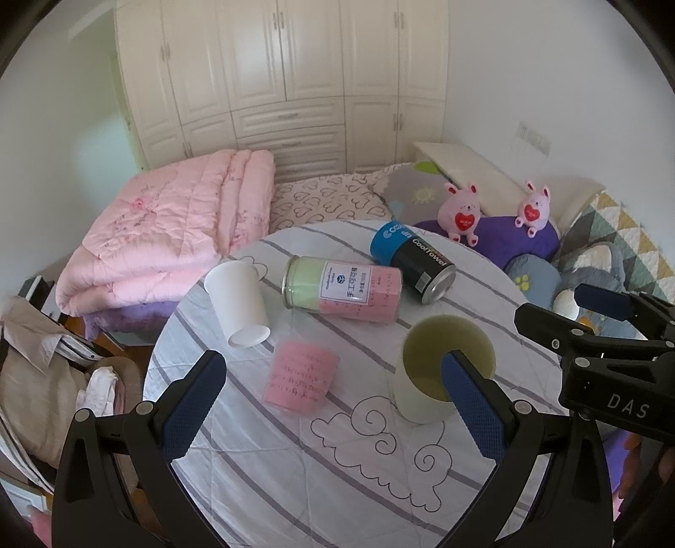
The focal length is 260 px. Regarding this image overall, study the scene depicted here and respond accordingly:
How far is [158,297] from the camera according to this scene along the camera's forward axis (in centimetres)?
73.6

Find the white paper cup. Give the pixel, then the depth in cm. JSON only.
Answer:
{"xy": [238, 302], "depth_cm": 27.2}

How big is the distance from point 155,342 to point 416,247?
1.184 metres

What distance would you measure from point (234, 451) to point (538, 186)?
1454mm

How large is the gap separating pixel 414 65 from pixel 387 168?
2.851 feet

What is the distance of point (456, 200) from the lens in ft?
1.890

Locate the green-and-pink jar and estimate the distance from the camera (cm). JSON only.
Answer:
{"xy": [341, 289], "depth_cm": 27.6}

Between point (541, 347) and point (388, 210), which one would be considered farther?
point (388, 210)

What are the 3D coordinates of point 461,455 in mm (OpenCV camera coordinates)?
(130, 179, 190)

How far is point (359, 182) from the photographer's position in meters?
1.390

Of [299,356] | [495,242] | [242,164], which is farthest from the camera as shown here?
[242,164]

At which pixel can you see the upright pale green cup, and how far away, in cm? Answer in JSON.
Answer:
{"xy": [426, 380], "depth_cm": 24.5}

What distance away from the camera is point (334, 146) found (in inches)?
68.22

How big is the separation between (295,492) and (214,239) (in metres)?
0.738

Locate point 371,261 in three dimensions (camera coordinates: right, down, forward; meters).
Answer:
(0.060, -0.024, 0.380)

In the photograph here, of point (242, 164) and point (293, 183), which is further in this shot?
point (293, 183)

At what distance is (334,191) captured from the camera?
1.350 metres

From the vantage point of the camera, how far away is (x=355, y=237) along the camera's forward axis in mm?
418

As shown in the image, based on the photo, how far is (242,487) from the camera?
0.586 ft

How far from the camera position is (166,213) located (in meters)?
0.844

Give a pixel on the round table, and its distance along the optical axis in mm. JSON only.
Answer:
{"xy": [379, 476], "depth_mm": 188}
